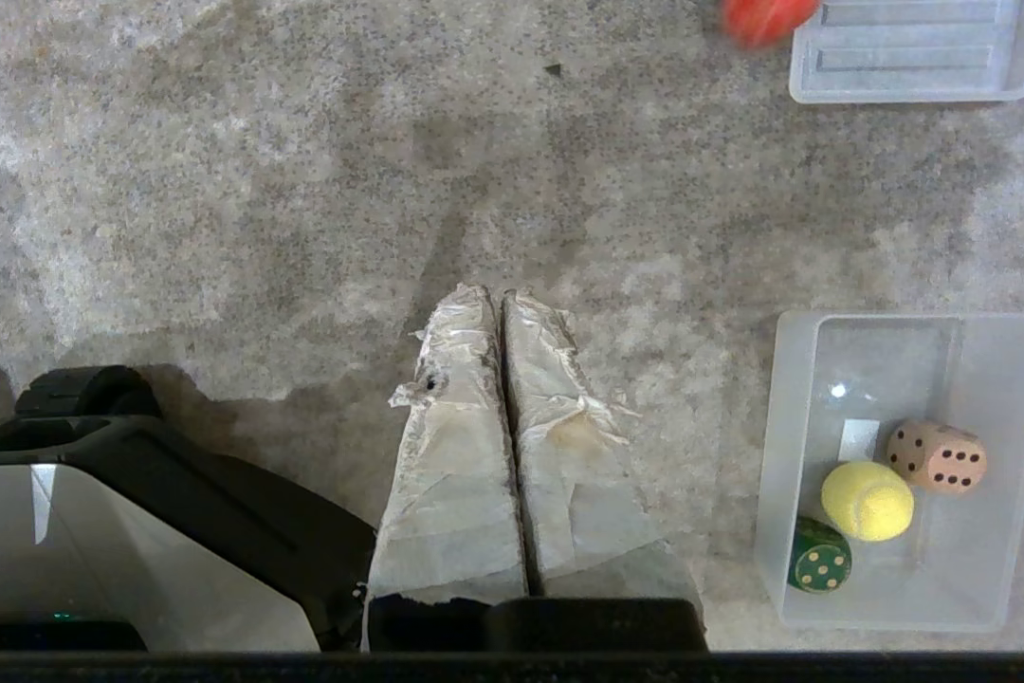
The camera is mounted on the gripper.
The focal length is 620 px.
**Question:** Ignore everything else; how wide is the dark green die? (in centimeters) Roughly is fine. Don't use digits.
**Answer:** five centimetres

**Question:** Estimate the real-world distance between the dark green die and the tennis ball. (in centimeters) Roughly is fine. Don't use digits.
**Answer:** seven centimetres

